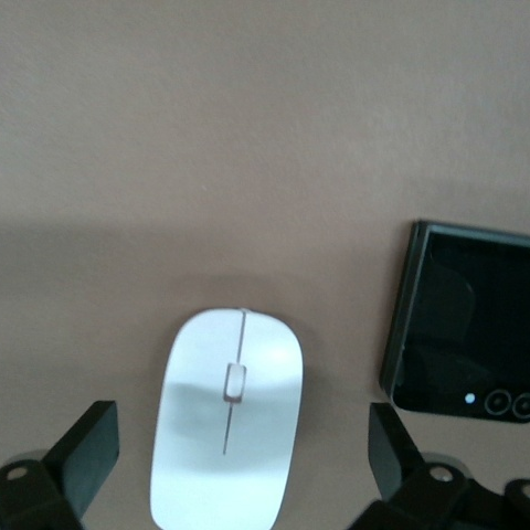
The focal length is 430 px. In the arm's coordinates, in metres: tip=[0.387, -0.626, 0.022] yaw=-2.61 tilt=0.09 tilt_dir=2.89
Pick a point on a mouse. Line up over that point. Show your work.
Mouse: pixel (231, 387)
Spot straight below the gripper: (243, 423)
Gap right in the picture ~ -0.004 m
Gap up in the picture ~ 0.014 m
Picture right, in the arm's axes = (cos(yaw), sin(yaw)) = (cos(-2.61), sin(-2.61)) = (-0.862, -0.507)
Picture up, in the arm's axes = (-sin(yaw), cos(yaw)) = (0.507, -0.862)
Move = gap right * picture right + gap up * picture up = -0.004 * (-0.862, -0.507) + 0.014 * (0.507, -0.862) = (0.011, -0.010) m
Target = tip + move = (0.387, -0.626) + (0.011, -0.010) = (0.398, -0.636) m
Distance to move = sqrt(0.011**2 + (-0.010)**2) = 0.015 m
Lined up to begin with (within 0.02 m)? 0.015 < 0.02, so yes
